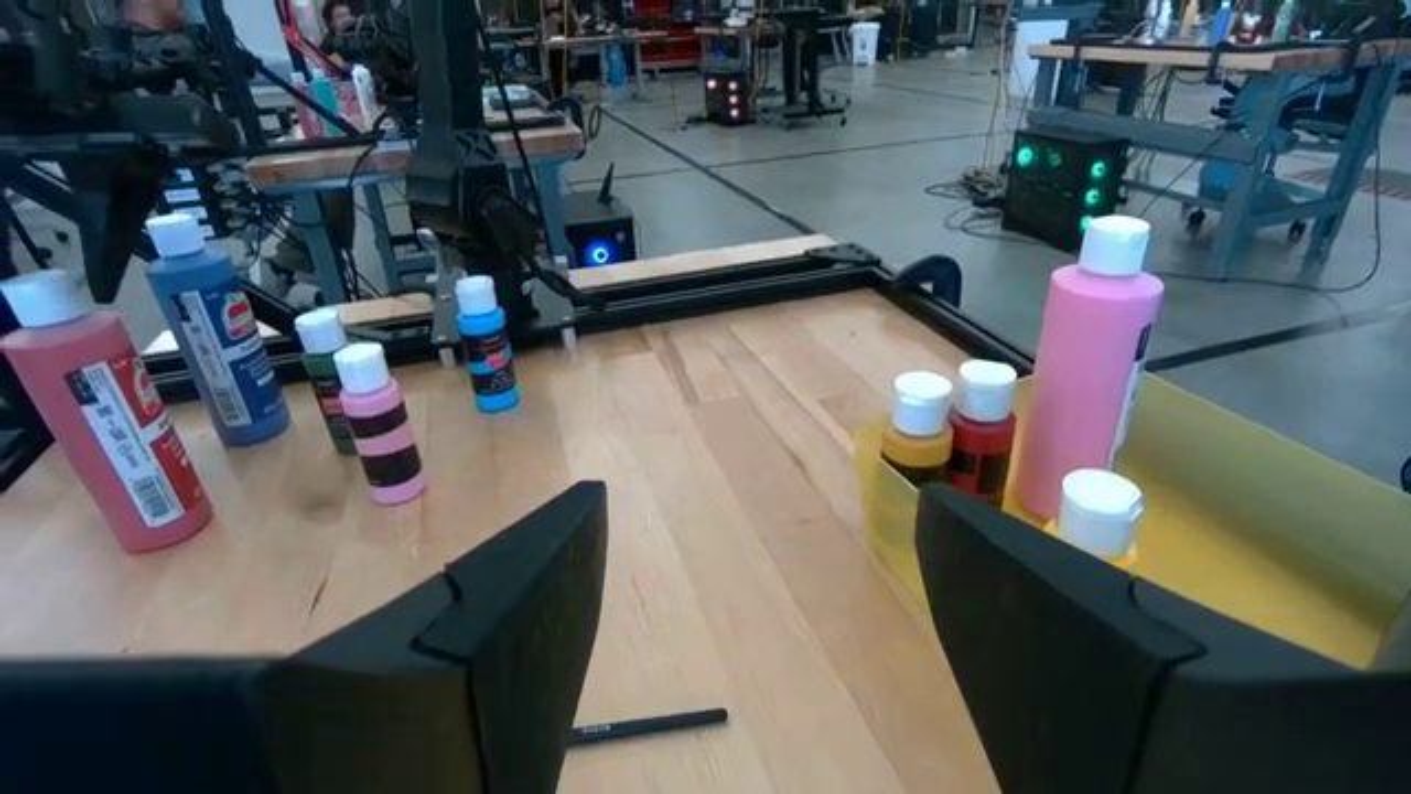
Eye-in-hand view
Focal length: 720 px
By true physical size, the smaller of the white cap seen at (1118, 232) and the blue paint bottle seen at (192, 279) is the white cap.
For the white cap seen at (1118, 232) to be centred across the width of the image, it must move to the left.
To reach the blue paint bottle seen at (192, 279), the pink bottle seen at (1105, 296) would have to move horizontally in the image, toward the left.
